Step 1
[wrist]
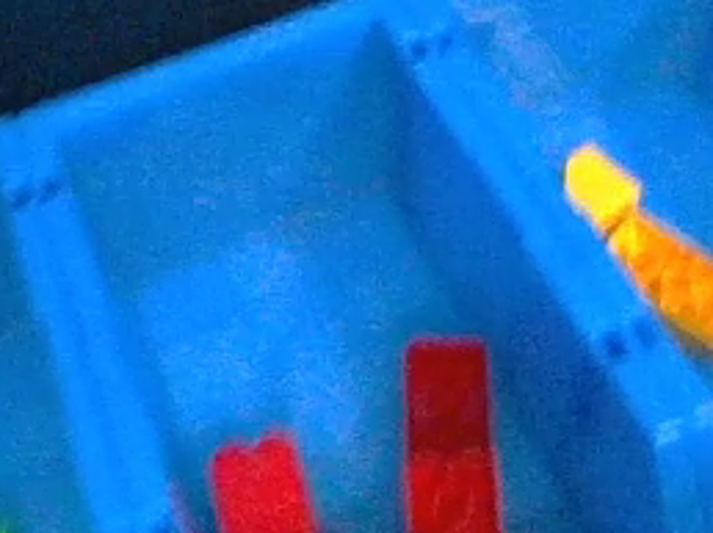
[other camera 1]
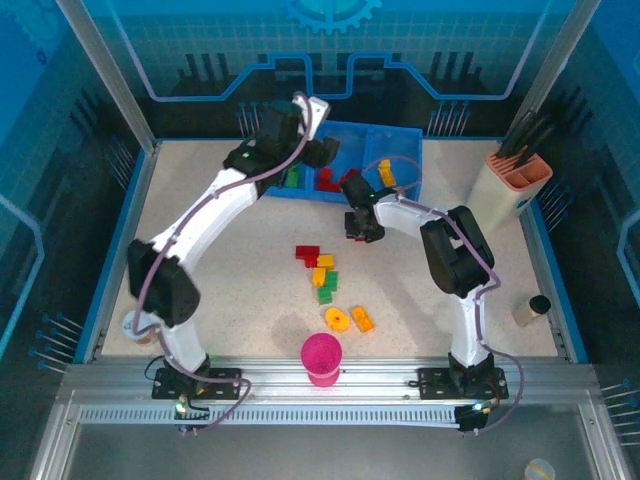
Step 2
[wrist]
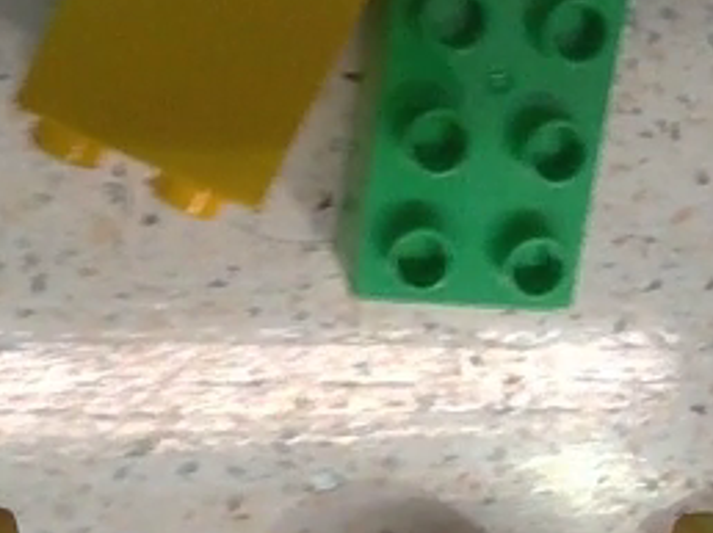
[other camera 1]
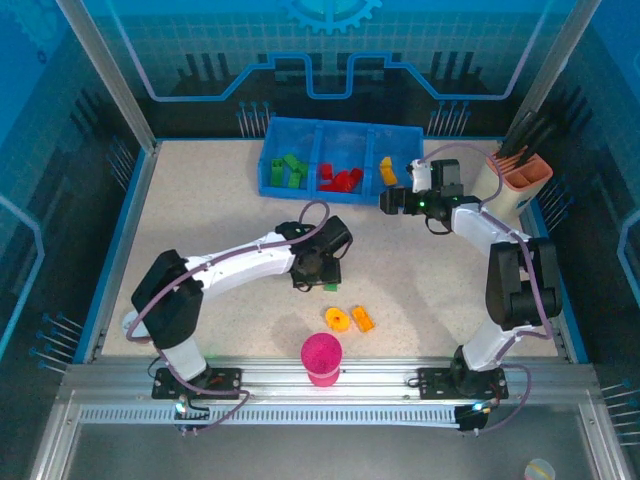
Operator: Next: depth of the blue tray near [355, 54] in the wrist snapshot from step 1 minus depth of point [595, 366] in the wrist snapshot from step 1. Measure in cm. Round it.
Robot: The extra depth of the blue tray near [355, 54] in the wrist snapshot from step 1 over point [595, 366] in the wrist snapshot from step 1 is 8 cm.
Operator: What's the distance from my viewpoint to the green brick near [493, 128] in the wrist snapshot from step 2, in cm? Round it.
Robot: In camera coordinates, the green brick near [493, 128] in the wrist snapshot from step 2 has a depth of 14 cm.
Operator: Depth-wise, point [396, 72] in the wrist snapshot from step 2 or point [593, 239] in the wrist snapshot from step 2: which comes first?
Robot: Depth-wise, of point [396, 72] in the wrist snapshot from step 2 and point [593, 239] in the wrist snapshot from step 2, the nearer is point [396, 72] in the wrist snapshot from step 2.
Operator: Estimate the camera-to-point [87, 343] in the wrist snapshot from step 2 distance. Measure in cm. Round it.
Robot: Seen from the camera, point [87, 343] in the wrist snapshot from step 2 lies at a depth of 16 cm.
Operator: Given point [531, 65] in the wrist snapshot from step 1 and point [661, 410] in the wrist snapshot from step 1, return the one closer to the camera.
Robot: In the comparison between point [531, 65] in the wrist snapshot from step 1 and point [661, 410] in the wrist snapshot from step 1, the closer to the camera is point [661, 410] in the wrist snapshot from step 1.
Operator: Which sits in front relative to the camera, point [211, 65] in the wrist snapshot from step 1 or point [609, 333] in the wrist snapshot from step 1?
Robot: When point [211, 65] in the wrist snapshot from step 1 and point [609, 333] in the wrist snapshot from step 1 are compared by distance to the camera, the closer is point [609, 333] in the wrist snapshot from step 1.
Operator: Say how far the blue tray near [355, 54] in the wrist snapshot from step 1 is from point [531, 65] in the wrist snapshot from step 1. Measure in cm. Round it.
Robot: distance from the blue tray near [355, 54] in the wrist snapshot from step 1 to point [531, 65] in the wrist snapshot from step 1 is roughly 9 cm
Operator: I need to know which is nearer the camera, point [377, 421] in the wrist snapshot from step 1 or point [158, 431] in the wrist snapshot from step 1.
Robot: When point [377, 421] in the wrist snapshot from step 1 and point [158, 431] in the wrist snapshot from step 1 are compared by distance to the camera, the closer is point [158, 431] in the wrist snapshot from step 1.
